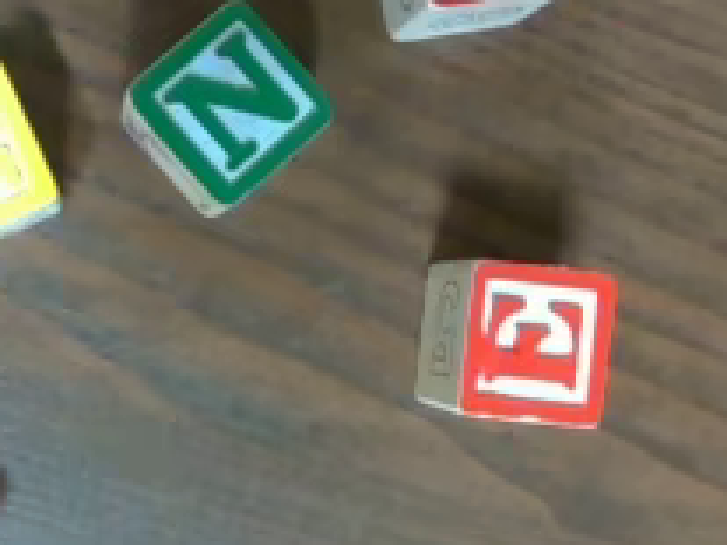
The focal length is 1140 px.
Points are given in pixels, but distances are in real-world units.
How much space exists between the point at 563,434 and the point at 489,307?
0.162ft

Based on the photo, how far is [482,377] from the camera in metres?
0.225

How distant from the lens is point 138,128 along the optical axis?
22.1 centimetres

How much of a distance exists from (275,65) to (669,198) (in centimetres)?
10.1

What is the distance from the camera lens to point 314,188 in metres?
0.248

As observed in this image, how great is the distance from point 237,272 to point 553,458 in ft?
0.265

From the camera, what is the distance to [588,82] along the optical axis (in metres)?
0.264

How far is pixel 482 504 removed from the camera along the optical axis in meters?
0.256

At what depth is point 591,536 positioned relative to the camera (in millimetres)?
262

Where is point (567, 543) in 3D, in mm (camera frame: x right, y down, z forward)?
(43, 59, 261)

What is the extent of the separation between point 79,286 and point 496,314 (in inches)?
3.37

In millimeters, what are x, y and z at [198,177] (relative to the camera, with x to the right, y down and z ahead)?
(-31, -18, 212)

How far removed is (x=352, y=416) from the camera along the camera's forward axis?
249 millimetres

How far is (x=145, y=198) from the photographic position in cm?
24.0

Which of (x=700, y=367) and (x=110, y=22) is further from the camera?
(x=700, y=367)

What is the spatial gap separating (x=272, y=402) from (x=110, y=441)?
0.035m

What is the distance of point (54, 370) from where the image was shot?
23.4cm

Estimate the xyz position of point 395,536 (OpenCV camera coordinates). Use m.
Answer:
(0.006, 0.057, 0.251)
